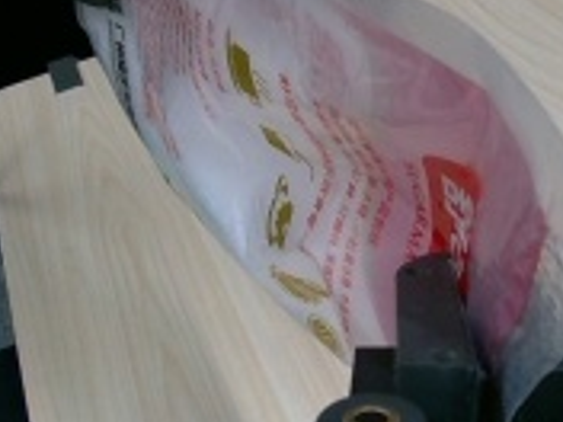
Prompt: Camera distance of pixel column 375, row 123?
[A] 12.5 centimeters
[B] 88.8 centimeters
[C] 24.0 centimeters
[D] 46.1 centimeters
Response: [A] 12.5 centimeters

Prompt: Taking pixel column 481, row 132 as the reference, how far behind it is pixel column 100, row 241 in depth?
[A] 32.7 centimeters
[B] 16.8 centimeters
[C] 63.6 centimeters
[D] 8.7 centimeters
Response: [A] 32.7 centimeters

Prompt: Depth of pixel column 222, row 155 from the viewer?
[A] 18.2 centimeters
[B] 10.4 centimeters
Response: [A] 18.2 centimeters

Prompt: how far is it pixel column 225, row 378 to pixel column 375, row 123
[A] 23.0 centimeters
[B] 14.1 centimeters
[C] 5.2 centimeters
[D] 8.6 centimeters
Response: [A] 23.0 centimeters

